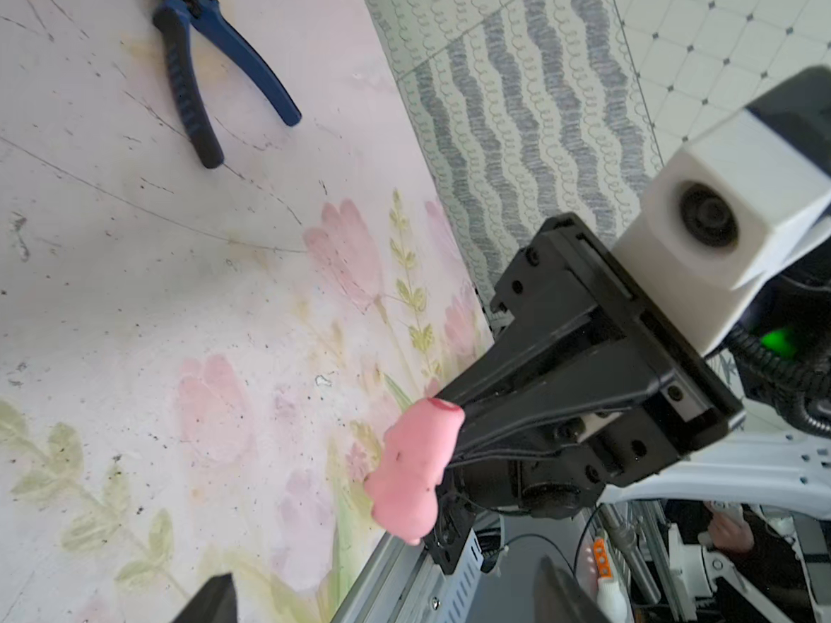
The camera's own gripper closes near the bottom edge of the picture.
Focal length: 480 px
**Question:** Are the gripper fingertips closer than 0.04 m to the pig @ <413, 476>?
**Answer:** no

